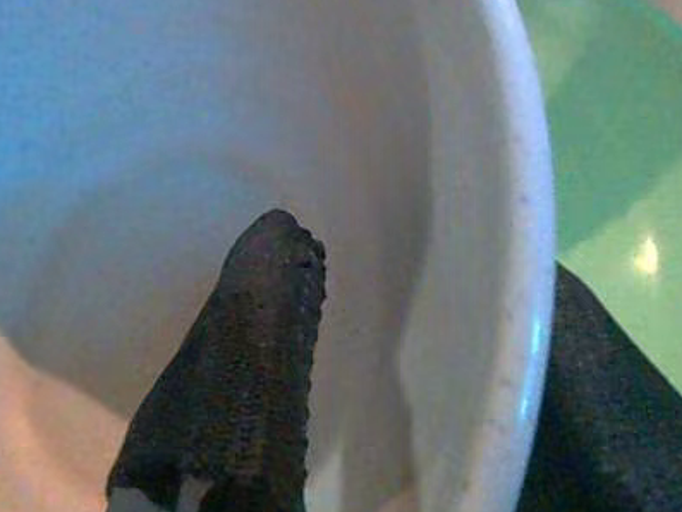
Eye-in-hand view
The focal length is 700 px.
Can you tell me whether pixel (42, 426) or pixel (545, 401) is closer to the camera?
pixel (545, 401)
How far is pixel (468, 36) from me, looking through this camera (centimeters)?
6.8 cm
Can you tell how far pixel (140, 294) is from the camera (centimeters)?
14.2 cm
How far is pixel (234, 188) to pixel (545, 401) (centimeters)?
8.5 cm
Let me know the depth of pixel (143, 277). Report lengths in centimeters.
14.2 cm
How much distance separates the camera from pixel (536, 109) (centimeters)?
6.1 cm
